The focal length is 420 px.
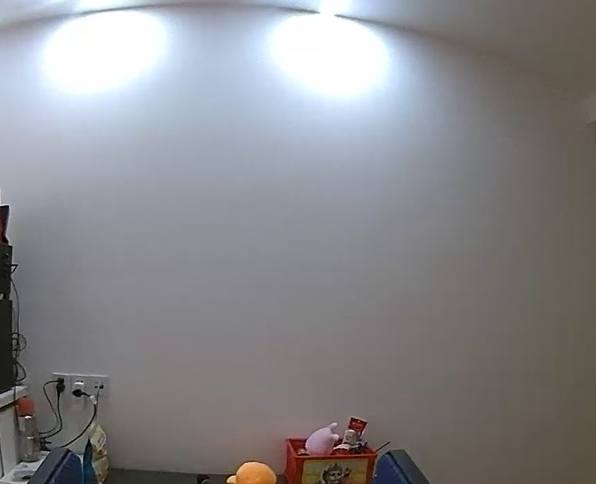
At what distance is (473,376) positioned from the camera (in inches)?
70.25

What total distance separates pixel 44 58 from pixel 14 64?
0.17m

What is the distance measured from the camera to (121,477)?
131.3 cm

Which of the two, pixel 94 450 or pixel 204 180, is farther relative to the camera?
pixel 204 180

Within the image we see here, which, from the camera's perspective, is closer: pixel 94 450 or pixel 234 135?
pixel 94 450

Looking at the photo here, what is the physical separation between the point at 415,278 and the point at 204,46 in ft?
4.60

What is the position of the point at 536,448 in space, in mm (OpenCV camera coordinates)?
(1342, 986, 1813)

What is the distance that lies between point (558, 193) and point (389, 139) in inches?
42.54

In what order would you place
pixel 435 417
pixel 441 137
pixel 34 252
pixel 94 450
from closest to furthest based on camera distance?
pixel 94 450 → pixel 34 252 → pixel 435 417 → pixel 441 137

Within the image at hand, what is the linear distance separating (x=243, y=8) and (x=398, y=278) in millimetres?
1483

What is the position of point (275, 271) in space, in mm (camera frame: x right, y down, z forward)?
(-90, 117, 1677)

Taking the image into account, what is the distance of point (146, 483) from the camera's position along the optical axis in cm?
129.0

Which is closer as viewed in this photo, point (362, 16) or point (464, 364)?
point (464, 364)

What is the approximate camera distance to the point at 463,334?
1.80 meters

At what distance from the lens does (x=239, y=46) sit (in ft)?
6.03

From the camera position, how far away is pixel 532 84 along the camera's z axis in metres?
2.18

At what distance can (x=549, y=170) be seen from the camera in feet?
6.84

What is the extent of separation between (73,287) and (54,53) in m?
1.18

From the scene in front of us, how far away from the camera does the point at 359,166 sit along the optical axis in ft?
6.01

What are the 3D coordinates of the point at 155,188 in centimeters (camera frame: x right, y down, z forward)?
(-56.3, -23.2, 164.4)

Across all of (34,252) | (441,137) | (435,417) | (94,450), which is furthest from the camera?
(441,137)

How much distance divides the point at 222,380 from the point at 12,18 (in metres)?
2.11

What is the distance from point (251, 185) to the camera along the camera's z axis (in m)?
1.72
